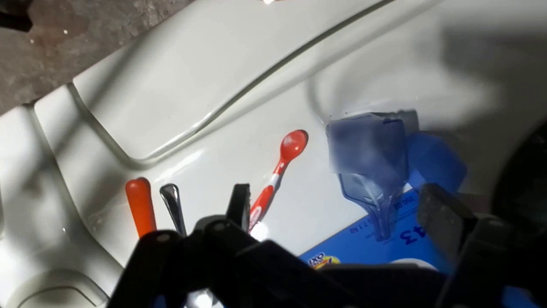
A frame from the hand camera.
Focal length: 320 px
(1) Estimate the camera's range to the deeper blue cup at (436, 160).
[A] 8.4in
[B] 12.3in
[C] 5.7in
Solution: B
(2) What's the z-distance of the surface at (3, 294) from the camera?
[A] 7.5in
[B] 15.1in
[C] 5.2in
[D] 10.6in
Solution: B
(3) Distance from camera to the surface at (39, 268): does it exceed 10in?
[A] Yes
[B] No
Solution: A
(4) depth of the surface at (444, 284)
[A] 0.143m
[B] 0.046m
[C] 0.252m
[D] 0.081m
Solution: D
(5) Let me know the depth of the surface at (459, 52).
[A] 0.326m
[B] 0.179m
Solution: A
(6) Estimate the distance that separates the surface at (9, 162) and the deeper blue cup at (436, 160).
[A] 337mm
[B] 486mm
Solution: B
